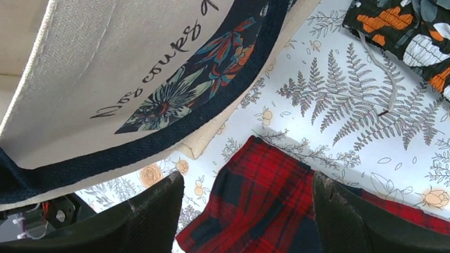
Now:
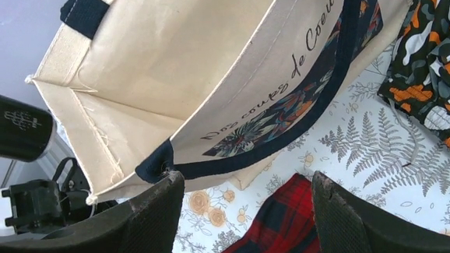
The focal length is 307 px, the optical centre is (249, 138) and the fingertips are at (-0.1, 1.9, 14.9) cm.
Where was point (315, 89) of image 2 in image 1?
[257, 27]
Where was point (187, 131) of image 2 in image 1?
[35, 120]
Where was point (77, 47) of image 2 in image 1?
out of view
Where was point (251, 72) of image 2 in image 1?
[106, 10]
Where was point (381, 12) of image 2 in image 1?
out of view
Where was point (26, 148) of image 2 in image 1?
out of view
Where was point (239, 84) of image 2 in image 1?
[89, 36]
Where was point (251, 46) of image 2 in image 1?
out of view
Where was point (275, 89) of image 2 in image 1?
[178, 35]
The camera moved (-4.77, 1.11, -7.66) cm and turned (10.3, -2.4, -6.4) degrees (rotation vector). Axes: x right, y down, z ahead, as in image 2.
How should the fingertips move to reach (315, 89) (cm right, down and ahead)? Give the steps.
Match in image 1: (257, 27)
Lens distortion: small
Corrected for the turn = (257, 27) rotated by (-10.3, 2.4, 6.4) degrees = (278, 88)
Disparity in x = 278 - 315 = -37 px
Pixels from centre = 278 - 249 = 29 px
Depth = (focal length · move right - pixels from centre · move ahead) / disparity = (307 · (-4.77) - 29 · (-7.66)) / (-37) = (-1464.39 - (-222.14)) / (-37) = -1242.25 / (-37) = 33.6 cm
Right of the camera = (x - centre x) · depth / focal length = (315 - 249) · 33.6 / 307 = 7.2 cm
Down from the camera = (y - centre y) · depth / focal length = (89 - 138) · 33.6 / 307 = -5.4 cm
Offset = (right, down, depth) - fingertips = (7.2, -5.4, 33.6) - (-0.1, 1.9, 14.9) = (7.3, -7.3, 18.7) cm
Between the fingers? no
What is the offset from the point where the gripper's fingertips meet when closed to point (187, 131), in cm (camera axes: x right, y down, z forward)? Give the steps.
Match in image 1: (35, 120)
Lens distortion: small
Corrected for the turn = (35, 120) rotated by (-10.3, 2.4, 6.4) degrees = (54, 153)
Disparity in x = 54 - 187 = -133 px
Pixels from centre = 54 - 249 = -195 px
Depth = (focal length · move right - pixels from centre · move ahead) / disparity = (307 · (-4.77) - (-195) · (-7.66)) / (-133) = (-1464.39 - 1493.7) / (-133) = -2958.09 / (-133) = 22.2 cm
Right of the camera = (x - centre x) · depth / focal length = (187 - 249) · 22.2 / 307 = -4.5 cm
Down from the camera = (y - centre y) · depth / focal length = (131 - 138) · 22.2 / 307 = -0.5 cm
Offset = (right, down, depth) - fingertips = (-4.5, -0.5, 22.2) - (-0.1, 1.9, 14.9) = (-4.4, -2.4, 7.3) cm
Between the fingers? no
